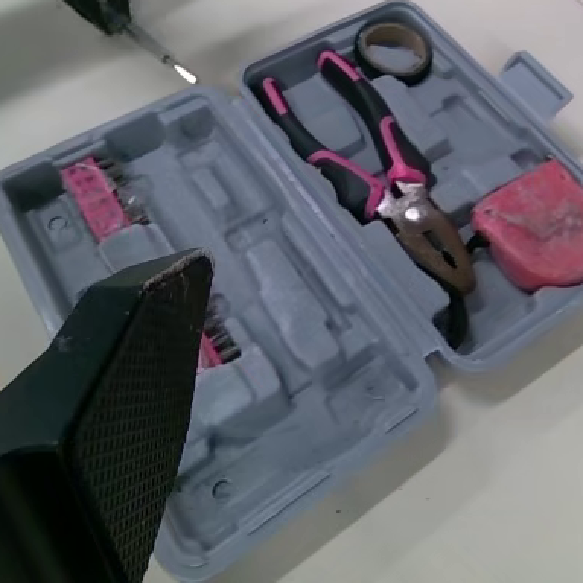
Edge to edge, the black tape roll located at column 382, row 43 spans 4.4 centimetres.
